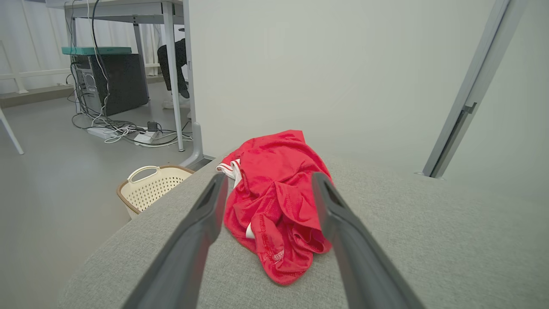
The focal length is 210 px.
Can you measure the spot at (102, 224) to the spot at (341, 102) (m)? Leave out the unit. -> 0.964
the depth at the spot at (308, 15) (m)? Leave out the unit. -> 0.656
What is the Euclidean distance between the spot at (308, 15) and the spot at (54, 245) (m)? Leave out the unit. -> 1.110
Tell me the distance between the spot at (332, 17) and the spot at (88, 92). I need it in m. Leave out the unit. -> 1.795
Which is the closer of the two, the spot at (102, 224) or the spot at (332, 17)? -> spot at (332, 17)
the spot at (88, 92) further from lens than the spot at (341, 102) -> Yes
